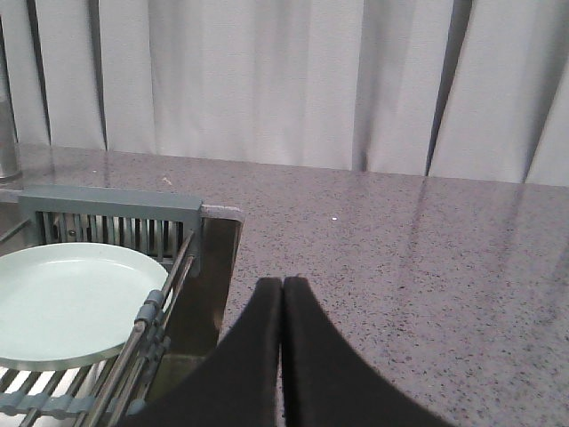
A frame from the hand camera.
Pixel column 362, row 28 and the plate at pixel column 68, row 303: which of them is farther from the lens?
Pixel column 362, row 28
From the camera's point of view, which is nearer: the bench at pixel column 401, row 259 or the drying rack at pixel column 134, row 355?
The drying rack
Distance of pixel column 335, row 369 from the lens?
7.4 cm
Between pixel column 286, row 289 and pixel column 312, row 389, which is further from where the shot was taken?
Pixel column 286, row 289
